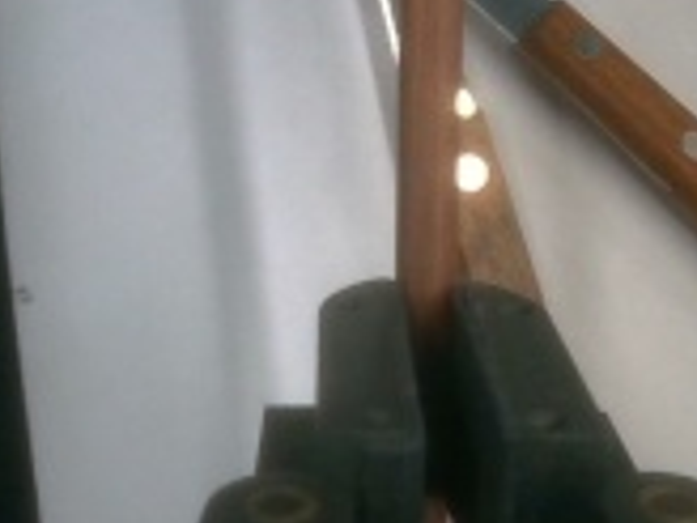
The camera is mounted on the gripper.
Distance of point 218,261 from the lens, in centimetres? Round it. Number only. 17
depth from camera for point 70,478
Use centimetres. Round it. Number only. 16
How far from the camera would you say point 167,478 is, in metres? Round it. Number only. 0.16
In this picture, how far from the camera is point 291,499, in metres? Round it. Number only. 0.07
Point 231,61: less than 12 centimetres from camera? no
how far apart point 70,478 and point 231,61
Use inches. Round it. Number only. 3
